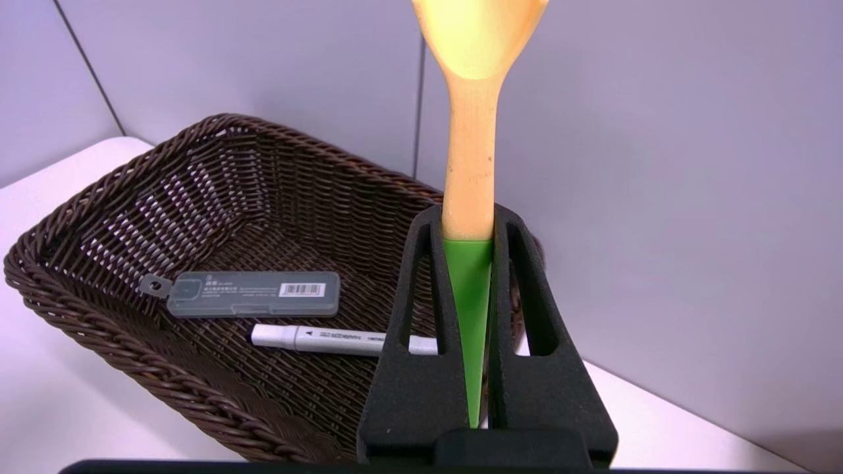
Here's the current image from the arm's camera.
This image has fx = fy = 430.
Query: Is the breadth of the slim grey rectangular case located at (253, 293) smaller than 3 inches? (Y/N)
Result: Y
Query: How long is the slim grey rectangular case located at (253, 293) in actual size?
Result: It measures roughly 6 inches.
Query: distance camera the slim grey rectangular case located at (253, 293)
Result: It's roughly 13 inches from the lens.
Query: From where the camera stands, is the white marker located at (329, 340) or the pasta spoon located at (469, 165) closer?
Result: The closer one is the pasta spoon.
